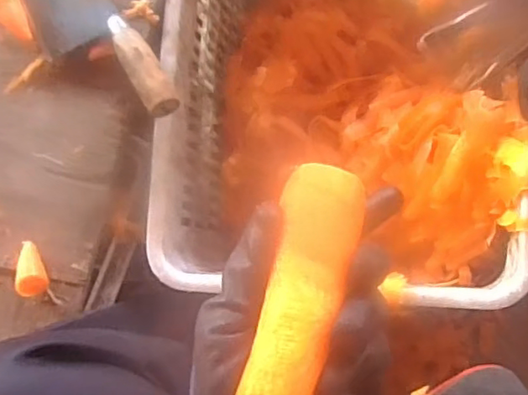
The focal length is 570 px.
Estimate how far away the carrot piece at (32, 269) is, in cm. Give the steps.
Opposite edges: (30, 241), (30, 298)
Real size ~ 5.3 cm
Apparent size = 298 - 241 = 57 px
Depth = focal length * real size / apparent size = 570 * 5.3 / 57 = 53.0 cm
